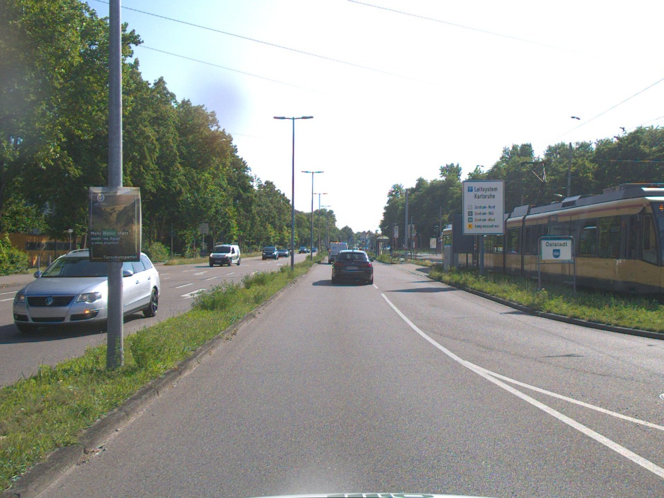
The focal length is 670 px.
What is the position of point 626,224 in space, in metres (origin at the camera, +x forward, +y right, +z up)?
(20.41, 9.05, 0.71)

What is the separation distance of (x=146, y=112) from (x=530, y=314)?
43135 mm

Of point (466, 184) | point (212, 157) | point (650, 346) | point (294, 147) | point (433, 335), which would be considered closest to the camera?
point (650, 346)

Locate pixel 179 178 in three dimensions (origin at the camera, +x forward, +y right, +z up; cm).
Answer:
(6369, -1443, 633)

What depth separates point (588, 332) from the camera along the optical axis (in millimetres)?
13102

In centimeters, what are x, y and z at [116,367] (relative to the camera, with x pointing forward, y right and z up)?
(765, -244, -128)

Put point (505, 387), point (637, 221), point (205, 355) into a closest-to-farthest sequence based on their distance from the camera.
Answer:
point (505, 387) → point (205, 355) → point (637, 221)

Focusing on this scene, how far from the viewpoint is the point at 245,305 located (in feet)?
53.5

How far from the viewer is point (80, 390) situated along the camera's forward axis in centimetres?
663

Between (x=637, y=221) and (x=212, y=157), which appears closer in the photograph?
(x=637, y=221)

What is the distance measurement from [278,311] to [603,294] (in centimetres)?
1005

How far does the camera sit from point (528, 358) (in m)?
9.50

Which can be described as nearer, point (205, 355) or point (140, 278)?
point (205, 355)

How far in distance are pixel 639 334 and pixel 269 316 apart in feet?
25.4

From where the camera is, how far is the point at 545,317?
52.0 feet

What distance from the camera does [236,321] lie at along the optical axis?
13.1 m

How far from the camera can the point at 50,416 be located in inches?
220

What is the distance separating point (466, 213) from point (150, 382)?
2534 cm

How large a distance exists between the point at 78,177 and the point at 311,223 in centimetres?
2707

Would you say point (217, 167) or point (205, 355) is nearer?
point (205, 355)

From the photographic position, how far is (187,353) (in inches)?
353

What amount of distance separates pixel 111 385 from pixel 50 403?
0.77 metres

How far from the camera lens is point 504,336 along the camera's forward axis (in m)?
12.1
